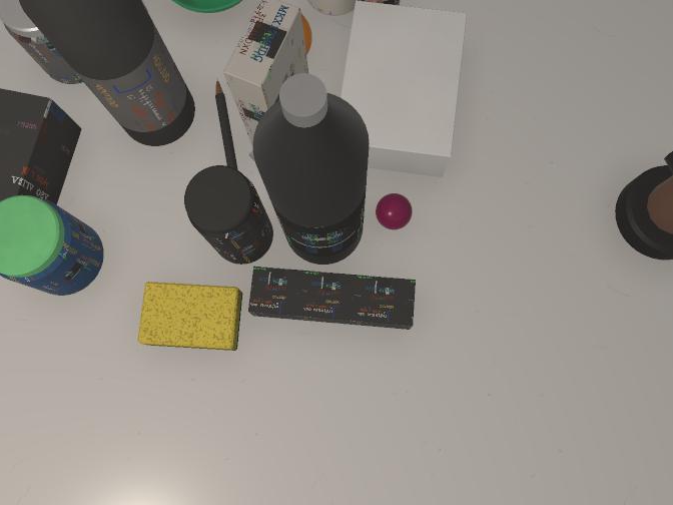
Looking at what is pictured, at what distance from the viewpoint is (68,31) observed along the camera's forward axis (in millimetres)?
492

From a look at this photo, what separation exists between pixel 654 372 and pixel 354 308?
12.73 inches

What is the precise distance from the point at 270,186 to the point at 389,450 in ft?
1.06

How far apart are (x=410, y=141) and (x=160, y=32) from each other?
1.132 feet

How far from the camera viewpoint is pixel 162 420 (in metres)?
0.65

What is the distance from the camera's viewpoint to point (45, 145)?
657mm

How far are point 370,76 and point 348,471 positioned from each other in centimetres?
41.4

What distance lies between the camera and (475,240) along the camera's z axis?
68.4 cm

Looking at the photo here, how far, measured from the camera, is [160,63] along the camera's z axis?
23.62 inches

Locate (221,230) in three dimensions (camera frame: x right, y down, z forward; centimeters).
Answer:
(-10.2, -1.9, 55.2)

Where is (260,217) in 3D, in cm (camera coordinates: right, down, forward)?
(-7.3, -3.3, 59.5)

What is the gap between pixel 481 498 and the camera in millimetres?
624

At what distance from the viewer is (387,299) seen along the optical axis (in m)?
0.63

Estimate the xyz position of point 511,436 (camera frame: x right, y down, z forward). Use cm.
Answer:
(18.0, 18.9, 63.7)

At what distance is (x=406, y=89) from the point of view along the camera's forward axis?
65.8cm

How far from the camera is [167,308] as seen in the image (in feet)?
2.12

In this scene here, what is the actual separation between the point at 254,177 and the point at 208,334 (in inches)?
7.36

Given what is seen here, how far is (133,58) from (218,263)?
0.763 ft
